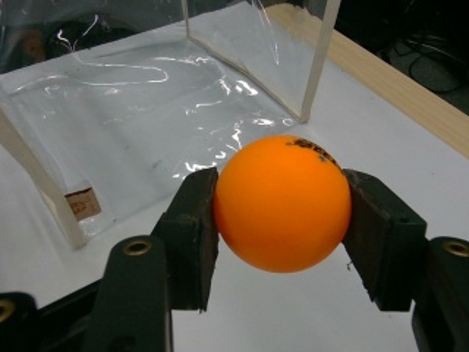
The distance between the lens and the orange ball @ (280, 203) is 6.6 centimetres.
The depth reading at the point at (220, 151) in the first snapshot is 31.2 centimetres.
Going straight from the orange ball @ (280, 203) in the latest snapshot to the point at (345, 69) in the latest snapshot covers 42.1 centimetres.
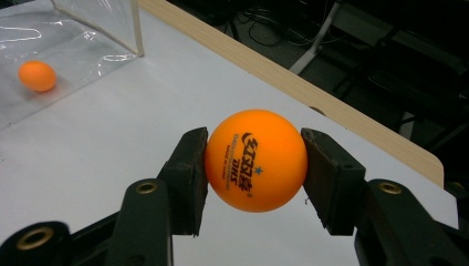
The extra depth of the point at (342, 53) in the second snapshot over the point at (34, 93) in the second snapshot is 144.4 centimetres.
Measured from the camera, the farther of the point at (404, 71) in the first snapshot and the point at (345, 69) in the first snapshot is the point at (404, 71) in the first snapshot.
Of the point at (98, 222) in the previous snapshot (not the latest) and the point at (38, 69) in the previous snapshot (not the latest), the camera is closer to the point at (98, 222) in the previous snapshot (not the latest).
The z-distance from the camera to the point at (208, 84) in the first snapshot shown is 36.7 centimetres.
